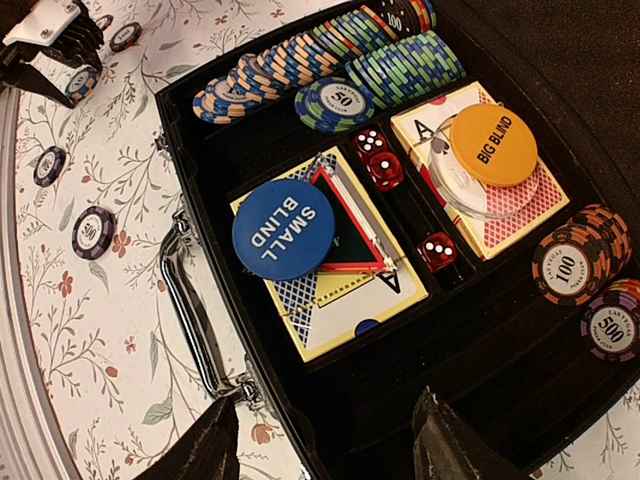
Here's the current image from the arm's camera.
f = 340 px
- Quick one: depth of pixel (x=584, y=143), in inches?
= 5.7
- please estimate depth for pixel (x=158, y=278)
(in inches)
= 7.7
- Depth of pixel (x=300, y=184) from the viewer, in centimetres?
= 15.7
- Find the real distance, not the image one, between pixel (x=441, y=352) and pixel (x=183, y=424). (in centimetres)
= 15.1
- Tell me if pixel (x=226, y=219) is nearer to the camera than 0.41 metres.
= Yes.
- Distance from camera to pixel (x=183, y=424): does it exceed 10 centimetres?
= Yes.
